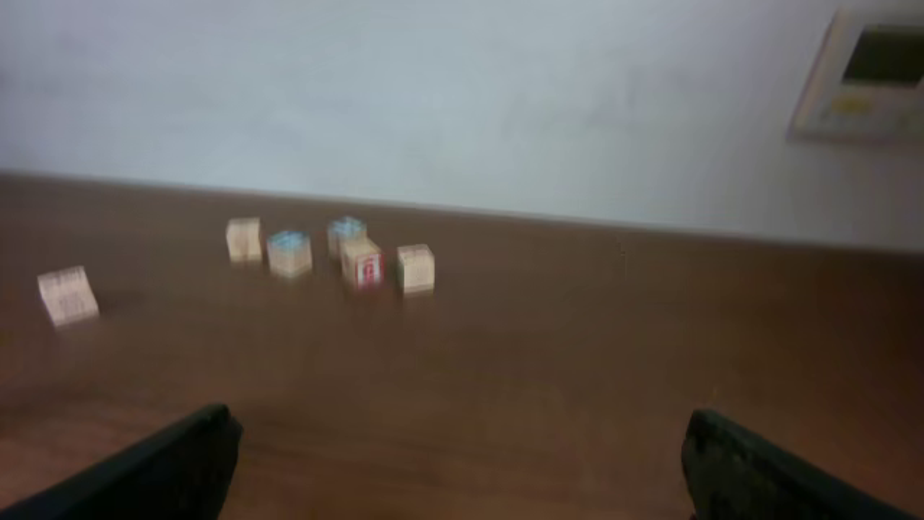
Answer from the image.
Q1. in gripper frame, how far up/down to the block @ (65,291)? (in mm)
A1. down: 109 millimeters

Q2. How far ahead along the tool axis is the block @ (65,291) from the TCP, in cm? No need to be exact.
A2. 26 centimeters

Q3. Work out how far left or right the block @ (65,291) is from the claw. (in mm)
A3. left: 319 millimeters

